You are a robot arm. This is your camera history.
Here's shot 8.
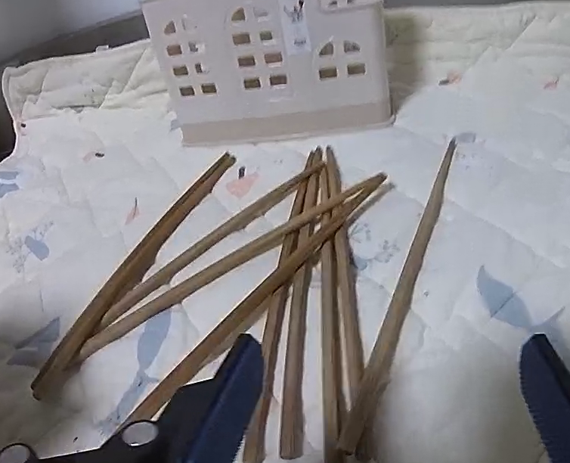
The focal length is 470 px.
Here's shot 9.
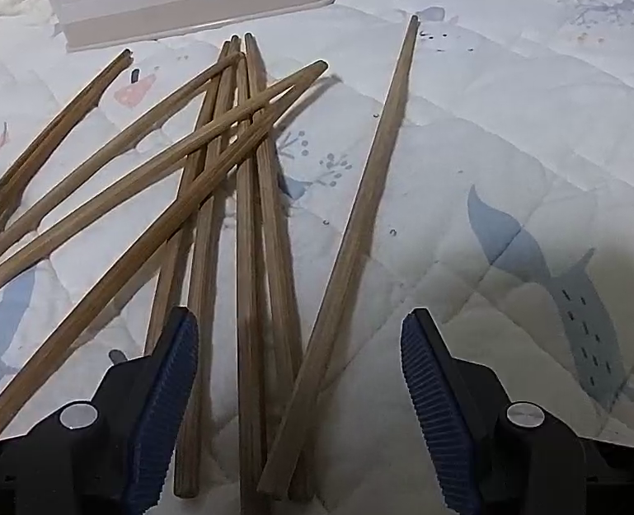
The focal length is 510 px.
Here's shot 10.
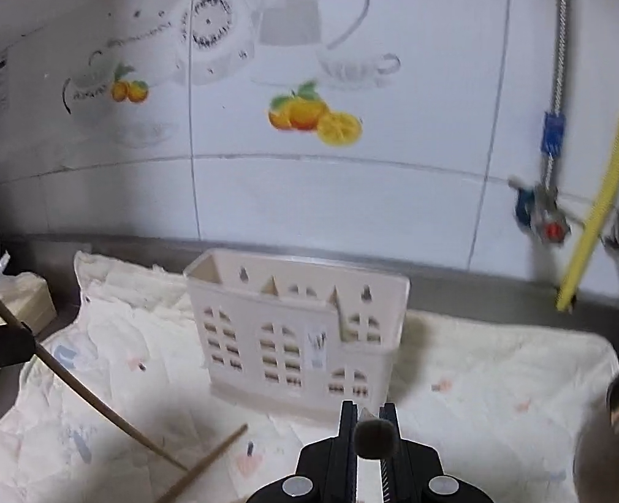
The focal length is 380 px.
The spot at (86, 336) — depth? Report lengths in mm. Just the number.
456

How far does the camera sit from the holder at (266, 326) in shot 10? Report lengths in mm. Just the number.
307

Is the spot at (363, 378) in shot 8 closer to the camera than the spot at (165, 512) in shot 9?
no

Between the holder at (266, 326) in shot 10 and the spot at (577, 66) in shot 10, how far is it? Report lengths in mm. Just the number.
390

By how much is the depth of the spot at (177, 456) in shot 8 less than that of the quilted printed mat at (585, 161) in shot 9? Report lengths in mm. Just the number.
106

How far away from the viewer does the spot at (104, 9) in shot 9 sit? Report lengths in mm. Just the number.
279

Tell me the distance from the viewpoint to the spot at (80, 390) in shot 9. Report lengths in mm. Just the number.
156

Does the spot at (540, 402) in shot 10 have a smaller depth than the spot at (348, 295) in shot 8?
no

